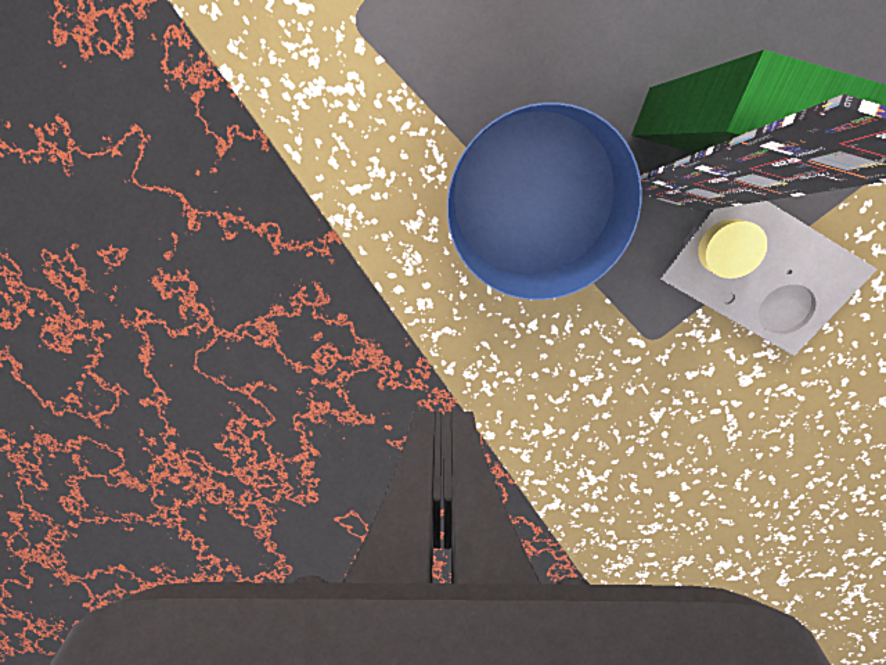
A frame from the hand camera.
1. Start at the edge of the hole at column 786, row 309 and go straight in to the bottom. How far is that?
0.006 m.
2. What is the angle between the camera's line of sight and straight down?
23°.
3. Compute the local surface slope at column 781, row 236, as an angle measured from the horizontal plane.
0°.
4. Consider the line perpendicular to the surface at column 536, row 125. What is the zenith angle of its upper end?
0°.
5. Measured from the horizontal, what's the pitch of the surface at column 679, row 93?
90°.
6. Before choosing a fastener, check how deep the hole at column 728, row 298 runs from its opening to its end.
0.004 m.
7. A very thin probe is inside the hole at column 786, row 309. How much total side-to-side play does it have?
0.048 m.
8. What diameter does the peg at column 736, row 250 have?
0.048 m.
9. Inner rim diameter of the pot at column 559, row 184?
0.140 m.
